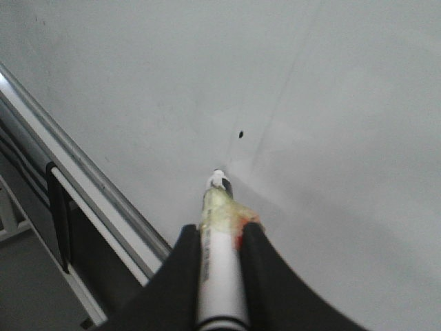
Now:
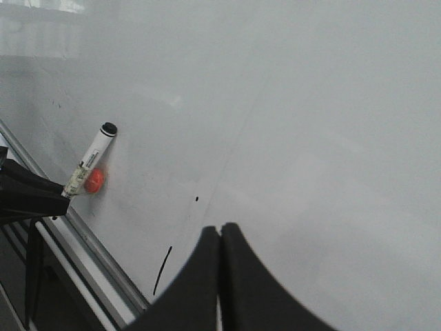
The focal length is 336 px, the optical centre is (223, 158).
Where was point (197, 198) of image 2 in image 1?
[241, 134]
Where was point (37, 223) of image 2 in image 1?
[53, 169]
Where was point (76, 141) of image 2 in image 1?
[70, 67]
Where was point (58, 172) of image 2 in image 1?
[60, 109]
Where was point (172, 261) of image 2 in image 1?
hidden
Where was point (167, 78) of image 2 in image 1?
out of view
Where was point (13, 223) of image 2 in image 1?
[30, 169]
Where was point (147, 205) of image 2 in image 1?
[168, 146]
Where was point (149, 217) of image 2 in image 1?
[173, 162]
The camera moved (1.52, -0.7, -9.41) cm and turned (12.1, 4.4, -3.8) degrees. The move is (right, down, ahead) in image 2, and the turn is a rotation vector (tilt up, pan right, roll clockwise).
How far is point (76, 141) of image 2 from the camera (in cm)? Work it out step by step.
Match in image 1: (70, 67)
Lens distortion: small
Corrected for the turn = (70, 67) rotated by (-12.1, -4.4, 3.8) degrees = (48, 127)
Parallax in x = 48 − 76 = -28 px
Pixels from centre = 48 − 223 = -175 px
Depth = (focal length × move right − pixels from centre × move ahead) / parallax = (336 × 1.52 − (-175) × (-9.41)) / (-28) = (510.72 − 1646.75) / (-28) = -1136.03 / (-28) = 40.6 cm
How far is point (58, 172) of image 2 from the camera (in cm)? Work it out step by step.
Match in image 1: (60, 109)
Lens distortion: small
Corrected for the turn = (60, 109) rotated by (-12.1, -4.4, 3.8) degrees = (30, 168)
Parallax in x = 30 − 58 = -28 px
Pixels from centre = 30 − 223 = -193 px
Depth = (focal length × move right − pixels from centre × move ahead) / parallax = (336 × 1.52 − (-193) × (-9.41)) / (-28) = (510.72 − 1816.13) / (-28) = -1305.41 / (-28) = 46.6 cm
